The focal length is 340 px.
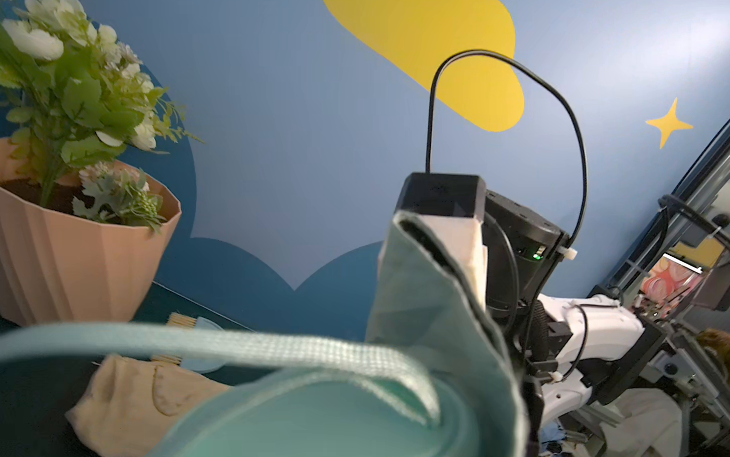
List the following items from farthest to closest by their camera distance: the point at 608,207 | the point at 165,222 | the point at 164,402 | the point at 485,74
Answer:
the point at 608,207, the point at 485,74, the point at 165,222, the point at 164,402

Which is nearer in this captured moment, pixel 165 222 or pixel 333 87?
pixel 165 222

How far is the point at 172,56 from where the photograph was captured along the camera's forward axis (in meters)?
0.594

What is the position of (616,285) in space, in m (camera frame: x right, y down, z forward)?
(0.498, 0.104, 0.618)

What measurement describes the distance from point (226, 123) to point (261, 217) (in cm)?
15.0

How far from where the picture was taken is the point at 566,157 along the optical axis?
584 mm

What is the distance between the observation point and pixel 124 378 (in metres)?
0.440

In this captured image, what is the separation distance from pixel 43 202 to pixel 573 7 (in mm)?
754

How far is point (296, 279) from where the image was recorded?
26.60 inches

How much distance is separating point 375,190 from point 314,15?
0.825ft

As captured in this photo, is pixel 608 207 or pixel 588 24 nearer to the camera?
pixel 588 24

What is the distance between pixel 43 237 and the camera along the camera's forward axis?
1.297ft

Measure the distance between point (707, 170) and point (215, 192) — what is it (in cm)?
86.1

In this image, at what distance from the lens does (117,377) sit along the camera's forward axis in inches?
17.21

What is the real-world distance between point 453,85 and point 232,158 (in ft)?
1.255

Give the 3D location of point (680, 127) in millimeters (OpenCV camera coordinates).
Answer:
(538, -160, 559)

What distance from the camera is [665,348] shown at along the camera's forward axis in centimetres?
38.0

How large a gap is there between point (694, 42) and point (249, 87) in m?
0.699

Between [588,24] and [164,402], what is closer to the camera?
[164,402]

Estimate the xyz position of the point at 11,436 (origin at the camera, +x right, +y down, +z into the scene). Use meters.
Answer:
(-0.349, 0.194, 0.348)

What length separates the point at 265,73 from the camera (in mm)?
586

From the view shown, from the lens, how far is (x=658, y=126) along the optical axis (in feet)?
1.840

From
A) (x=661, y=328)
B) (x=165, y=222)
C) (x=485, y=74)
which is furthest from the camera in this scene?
(x=485, y=74)
